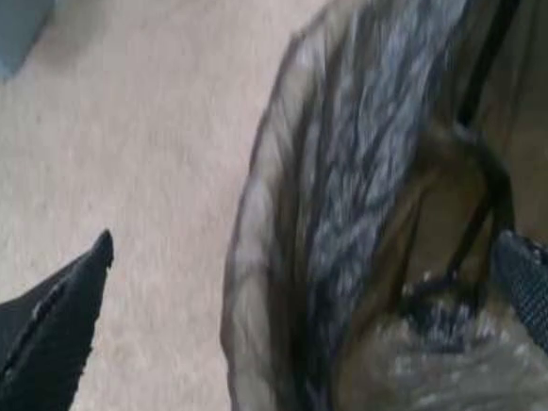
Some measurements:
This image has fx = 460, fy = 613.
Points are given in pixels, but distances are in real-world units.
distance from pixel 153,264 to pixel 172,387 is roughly 3.8 inches
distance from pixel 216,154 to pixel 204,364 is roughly 6.8 inches
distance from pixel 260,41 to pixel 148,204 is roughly 7.7 inches
